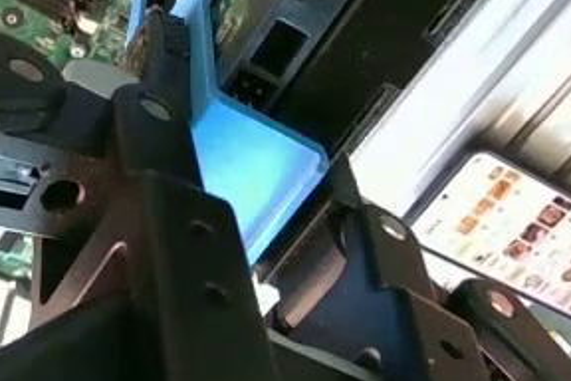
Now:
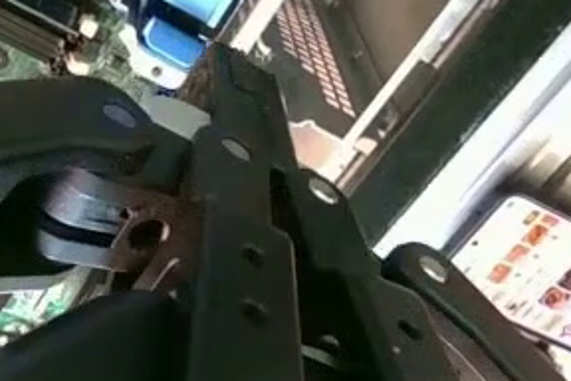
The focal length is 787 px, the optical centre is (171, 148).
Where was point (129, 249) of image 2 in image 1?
moved
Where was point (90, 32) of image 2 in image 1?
out of view
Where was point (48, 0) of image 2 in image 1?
out of view
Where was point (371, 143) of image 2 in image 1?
hidden
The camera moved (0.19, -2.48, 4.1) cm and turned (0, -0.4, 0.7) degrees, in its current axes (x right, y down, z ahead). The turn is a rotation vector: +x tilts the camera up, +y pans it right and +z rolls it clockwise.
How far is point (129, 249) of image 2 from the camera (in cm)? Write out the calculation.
In image 1: it moved, so can't triangulate
Depth ~ 11.4 cm
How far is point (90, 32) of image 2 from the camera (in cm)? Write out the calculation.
In image 1: out of view, so can't triangulate
Depth ~ 34.4 cm
